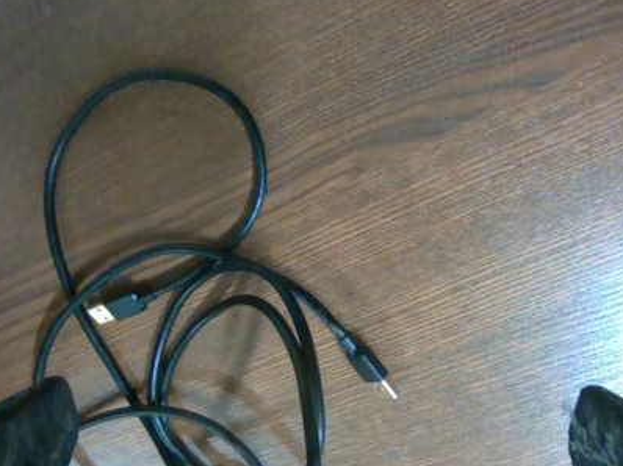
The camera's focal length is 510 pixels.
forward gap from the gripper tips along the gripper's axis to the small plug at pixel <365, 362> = 135 millimeters.
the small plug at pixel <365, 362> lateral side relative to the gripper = Right.
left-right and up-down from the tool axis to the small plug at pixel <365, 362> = Right by 18 millimeters, then down by 101 millimeters.
